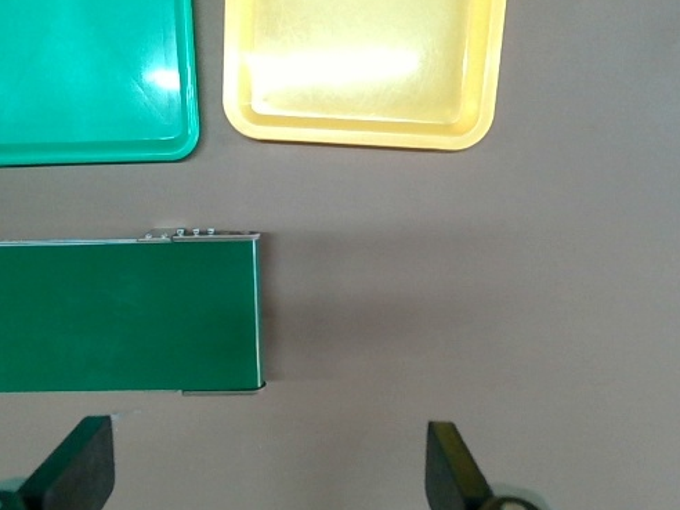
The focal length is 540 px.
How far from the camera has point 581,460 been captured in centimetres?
64.5

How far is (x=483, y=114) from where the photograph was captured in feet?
1.741

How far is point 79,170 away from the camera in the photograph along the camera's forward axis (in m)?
0.544

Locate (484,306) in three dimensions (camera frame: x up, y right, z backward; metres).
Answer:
(-0.056, 0.158, -0.598)

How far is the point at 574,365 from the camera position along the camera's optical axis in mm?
619

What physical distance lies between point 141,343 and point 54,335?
8.6 cm

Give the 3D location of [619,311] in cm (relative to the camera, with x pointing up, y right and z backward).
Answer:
(-6.2, 30.9, -60.8)

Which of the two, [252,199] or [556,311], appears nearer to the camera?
[252,199]

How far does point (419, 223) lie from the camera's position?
1.885 ft

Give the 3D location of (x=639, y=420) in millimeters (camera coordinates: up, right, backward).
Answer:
(-191, 344, -637)

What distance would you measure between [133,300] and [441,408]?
0.360 m

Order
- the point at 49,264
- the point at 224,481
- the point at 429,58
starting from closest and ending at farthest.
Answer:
the point at 49,264, the point at 429,58, the point at 224,481

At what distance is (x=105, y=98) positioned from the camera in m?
0.529

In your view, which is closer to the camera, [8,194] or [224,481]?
[8,194]

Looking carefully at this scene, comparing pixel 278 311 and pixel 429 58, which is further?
pixel 278 311

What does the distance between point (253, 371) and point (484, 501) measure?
0.434 m

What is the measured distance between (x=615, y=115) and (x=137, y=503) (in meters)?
0.691

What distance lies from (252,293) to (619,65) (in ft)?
1.432

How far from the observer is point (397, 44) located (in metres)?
0.534

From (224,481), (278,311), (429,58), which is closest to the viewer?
(429,58)

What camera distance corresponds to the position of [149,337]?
514mm

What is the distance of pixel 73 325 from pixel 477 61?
47.3cm

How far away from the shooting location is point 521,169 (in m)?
0.568
